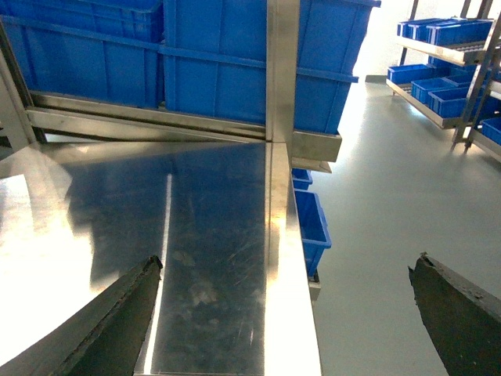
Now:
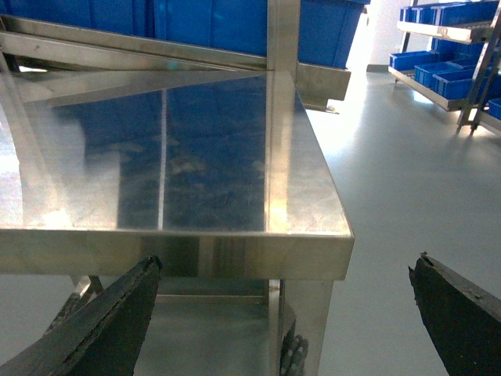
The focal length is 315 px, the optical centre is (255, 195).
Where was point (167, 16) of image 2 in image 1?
[176, 90]
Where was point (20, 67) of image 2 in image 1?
[46, 136]
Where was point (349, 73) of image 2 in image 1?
[340, 138]
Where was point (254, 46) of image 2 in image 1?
[254, 115]
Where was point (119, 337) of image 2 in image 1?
on the gripper
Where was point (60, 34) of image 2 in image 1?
[81, 108]
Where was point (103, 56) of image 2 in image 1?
[120, 128]
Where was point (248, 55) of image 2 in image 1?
[249, 124]
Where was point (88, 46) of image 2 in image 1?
[106, 120]
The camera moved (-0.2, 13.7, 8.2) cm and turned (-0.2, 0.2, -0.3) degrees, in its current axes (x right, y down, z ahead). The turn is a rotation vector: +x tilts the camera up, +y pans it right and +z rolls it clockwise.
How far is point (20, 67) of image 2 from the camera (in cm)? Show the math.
In image 1: (46, 136)
Lens distortion: small
Corrected for the turn = (46, 136) rotated by (0.2, -0.2, 0.3) degrees = (45, 134)
Parallax in y = 134 - 67 = 67 px
Pixels from centre = 134 - 195 = -61 px
Depth = (focal length * move down - pixels from centre * move ahead) / parallax = (315 * 13.7 - (-61) * 8.2) / 67 = (4315.5 - (-500.2)) / 67 = 4815.7 / 67 = 71.9 cm
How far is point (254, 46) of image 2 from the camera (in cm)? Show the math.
In image 1: (254, 115)
Lens distortion: small
Corrected for the turn = (254, 115) rotated by (0.2, -0.2, 0.3) degrees = (253, 114)
Parallax in y = 114 - 46 = 68 px
Pixels from centre = 114 - 195 = -81 px
Depth = (focal length * move down - pixels from centre * move ahead) / parallax = (315 * 13.7 - (-81) * 8.2) / 68 = (4315.5 - (-664.2)) / 68 = 4979.7 / 68 = 73.2 cm
